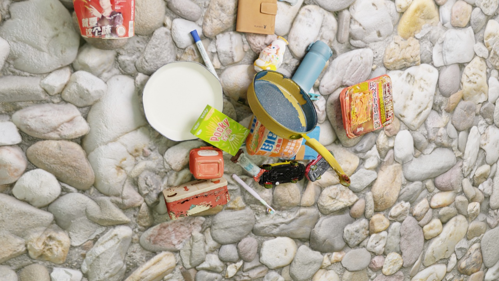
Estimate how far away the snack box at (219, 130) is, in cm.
93.8
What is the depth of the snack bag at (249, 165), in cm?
102.3
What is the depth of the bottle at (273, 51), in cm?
95.7
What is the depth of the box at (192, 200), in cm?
96.7
